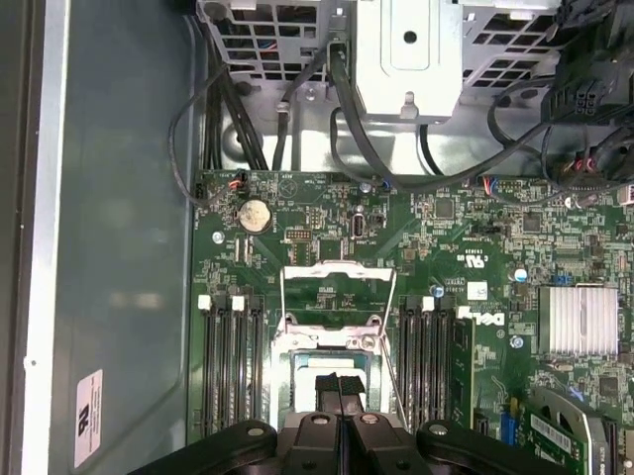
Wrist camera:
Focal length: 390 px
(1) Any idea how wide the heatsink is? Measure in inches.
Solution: 1.9
